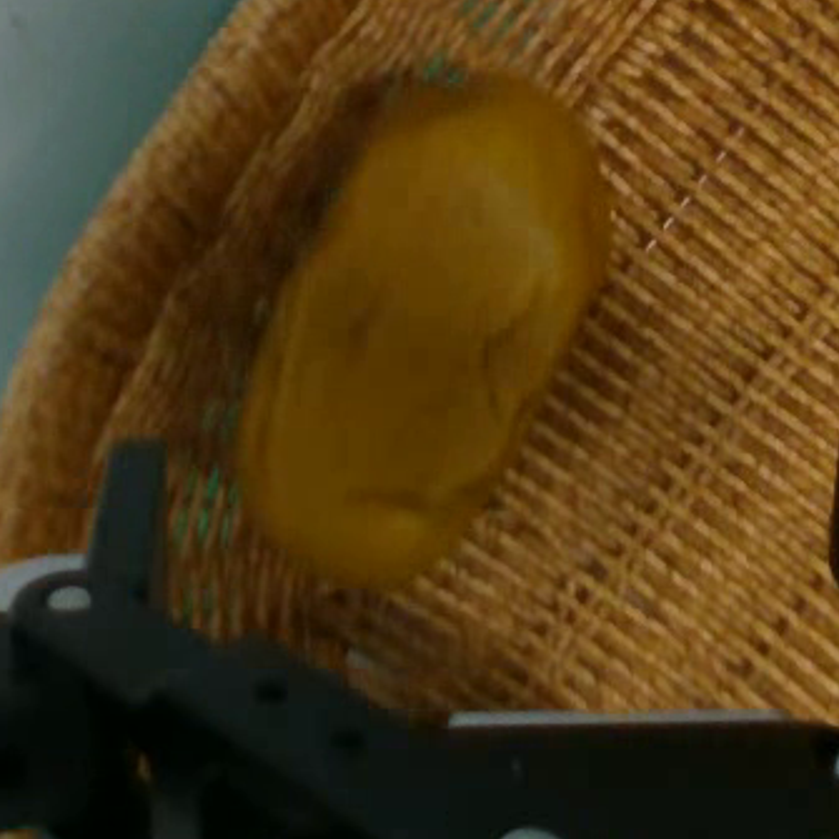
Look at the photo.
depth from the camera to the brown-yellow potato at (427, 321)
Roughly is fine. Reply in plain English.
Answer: The brown-yellow potato at (427, 321) sits 25 cm from the camera.
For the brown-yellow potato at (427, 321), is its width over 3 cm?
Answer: yep
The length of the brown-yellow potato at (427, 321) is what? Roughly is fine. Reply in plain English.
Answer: Along its longest axis, the brown-yellow potato at (427, 321) measures 9 cm.
